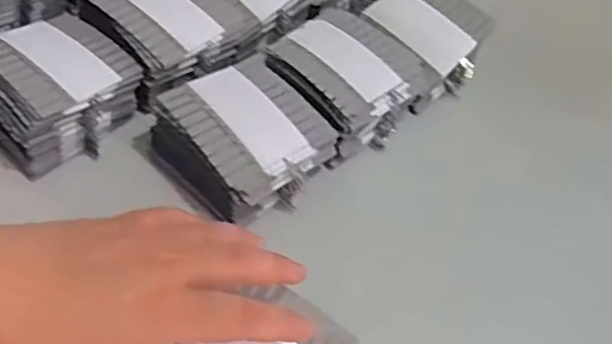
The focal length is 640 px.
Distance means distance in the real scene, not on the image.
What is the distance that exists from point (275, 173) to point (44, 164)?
0.470 ft

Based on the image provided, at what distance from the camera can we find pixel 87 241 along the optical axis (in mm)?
266

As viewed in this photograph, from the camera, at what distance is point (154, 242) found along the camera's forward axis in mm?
290

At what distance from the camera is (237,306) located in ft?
0.91

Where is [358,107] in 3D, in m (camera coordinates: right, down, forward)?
(0.033, -0.041, 0.414)

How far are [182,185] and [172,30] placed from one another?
10.2 cm

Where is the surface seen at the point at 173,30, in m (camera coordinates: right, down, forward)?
(-0.086, -0.093, 0.420)

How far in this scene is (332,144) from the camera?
40.3 centimetres

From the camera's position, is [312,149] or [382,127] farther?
[382,127]

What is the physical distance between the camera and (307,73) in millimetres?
423

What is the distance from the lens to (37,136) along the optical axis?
37.3cm

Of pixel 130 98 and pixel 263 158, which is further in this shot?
pixel 130 98

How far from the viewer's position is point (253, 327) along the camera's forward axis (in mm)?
276

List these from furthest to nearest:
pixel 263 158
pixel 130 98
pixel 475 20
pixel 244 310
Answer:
pixel 475 20
pixel 130 98
pixel 263 158
pixel 244 310

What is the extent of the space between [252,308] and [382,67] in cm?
21.2

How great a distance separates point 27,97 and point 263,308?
0.20 m

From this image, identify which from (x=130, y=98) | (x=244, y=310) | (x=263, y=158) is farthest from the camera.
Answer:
(x=130, y=98)

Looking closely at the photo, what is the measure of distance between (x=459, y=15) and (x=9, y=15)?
314mm

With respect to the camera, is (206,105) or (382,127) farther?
(382,127)

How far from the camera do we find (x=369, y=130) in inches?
17.12

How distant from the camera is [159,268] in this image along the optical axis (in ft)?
0.90

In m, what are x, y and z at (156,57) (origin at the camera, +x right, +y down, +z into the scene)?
(-0.095, -0.073, 0.407)

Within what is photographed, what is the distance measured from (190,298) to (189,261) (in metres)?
0.02
